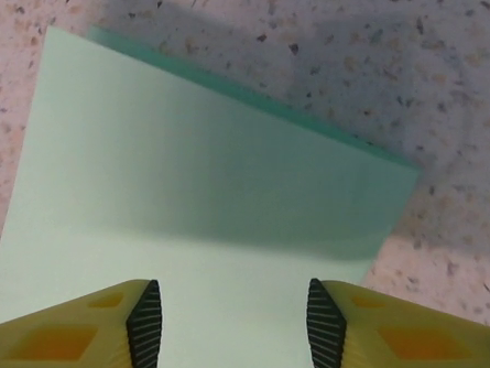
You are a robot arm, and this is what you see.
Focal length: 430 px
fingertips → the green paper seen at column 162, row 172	4.2 cm
